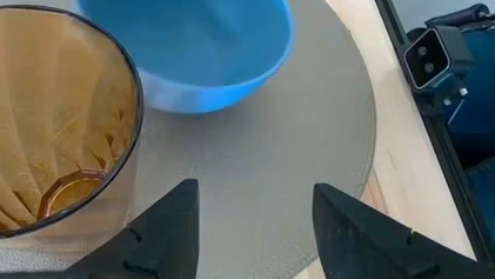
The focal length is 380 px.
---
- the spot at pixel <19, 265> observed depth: 24.2 cm
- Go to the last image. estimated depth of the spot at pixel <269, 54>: 28.4 cm
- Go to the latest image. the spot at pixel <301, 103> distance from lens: 33.9 cm
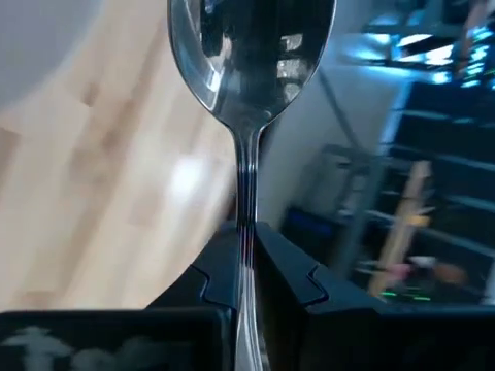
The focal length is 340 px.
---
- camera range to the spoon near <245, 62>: 8.8 cm
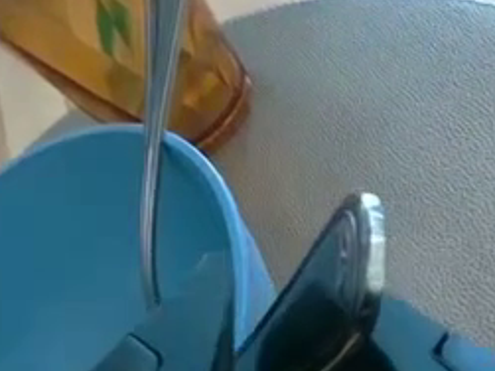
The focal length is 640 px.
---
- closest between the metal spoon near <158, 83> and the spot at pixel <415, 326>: the spot at pixel <415, 326>
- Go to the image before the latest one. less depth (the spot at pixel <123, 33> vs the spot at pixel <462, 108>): the spot at pixel <123, 33>
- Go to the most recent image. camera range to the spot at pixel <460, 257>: 19.8 cm
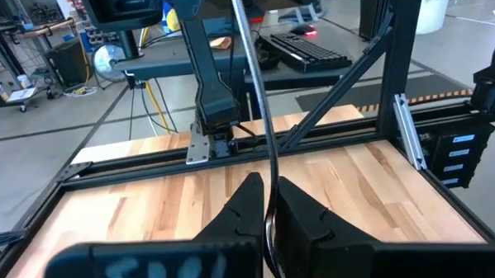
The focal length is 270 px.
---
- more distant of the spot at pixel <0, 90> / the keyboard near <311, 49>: the spot at pixel <0, 90>
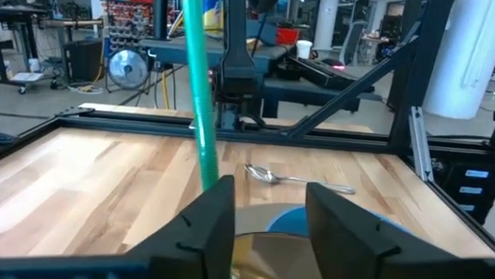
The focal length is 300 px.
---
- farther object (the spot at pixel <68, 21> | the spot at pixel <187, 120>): the spot at pixel <68, 21>
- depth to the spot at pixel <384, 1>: 401.1 cm
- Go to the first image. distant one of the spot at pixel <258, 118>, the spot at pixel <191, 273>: the spot at pixel <258, 118>
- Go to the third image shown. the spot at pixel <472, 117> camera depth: 22.4 cm
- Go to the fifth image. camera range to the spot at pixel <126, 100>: 362.2 cm
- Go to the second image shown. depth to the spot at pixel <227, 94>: 9.0 cm
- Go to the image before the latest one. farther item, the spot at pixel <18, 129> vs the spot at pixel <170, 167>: the spot at pixel <18, 129>
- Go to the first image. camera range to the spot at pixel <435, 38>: 33.6 cm
